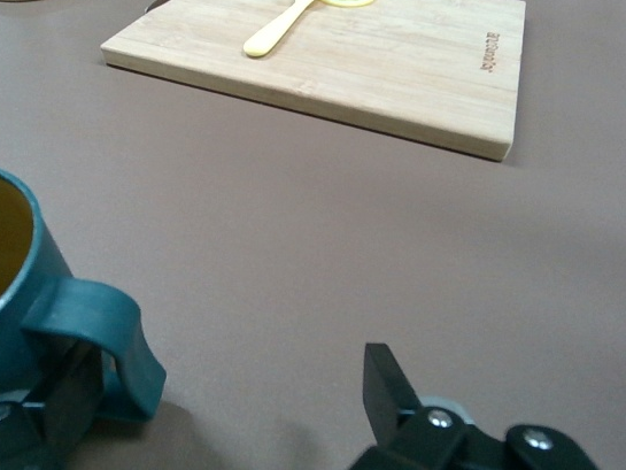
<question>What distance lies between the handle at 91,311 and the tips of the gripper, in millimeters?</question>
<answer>The fingertips are 62 mm from the handle at 91,311.</answer>
